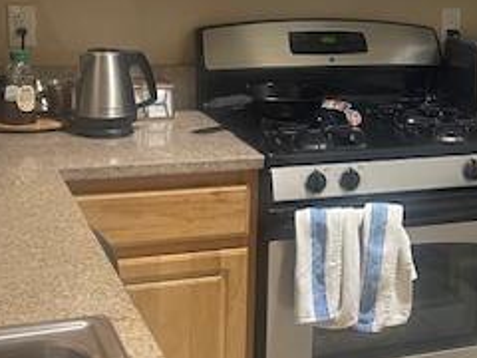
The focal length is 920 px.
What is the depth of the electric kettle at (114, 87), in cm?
221.9
